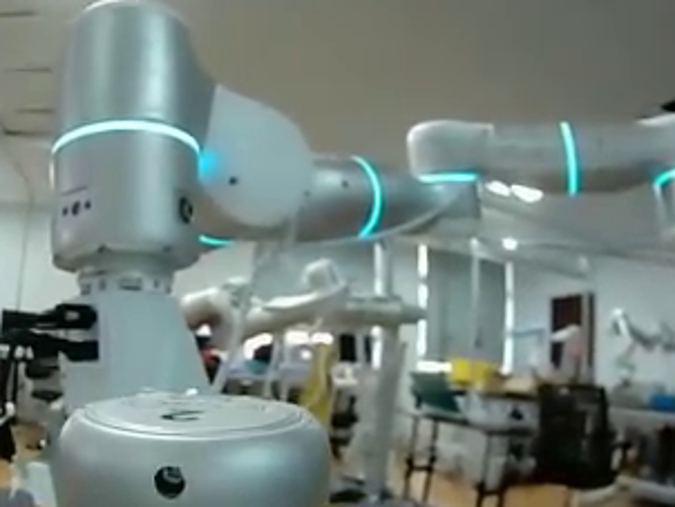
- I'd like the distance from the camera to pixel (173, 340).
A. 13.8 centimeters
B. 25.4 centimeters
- B. 25.4 centimeters
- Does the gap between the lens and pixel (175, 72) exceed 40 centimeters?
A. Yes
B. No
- B. No
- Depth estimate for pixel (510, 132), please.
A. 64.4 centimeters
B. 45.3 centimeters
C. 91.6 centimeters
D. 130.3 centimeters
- A. 64.4 centimeters
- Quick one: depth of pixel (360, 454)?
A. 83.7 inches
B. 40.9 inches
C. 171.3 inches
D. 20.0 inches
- A. 83.7 inches
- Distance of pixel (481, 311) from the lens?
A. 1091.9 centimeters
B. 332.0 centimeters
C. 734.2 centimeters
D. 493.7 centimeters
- D. 493.7 centimeters
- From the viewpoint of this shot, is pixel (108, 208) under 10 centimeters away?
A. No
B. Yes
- A. No
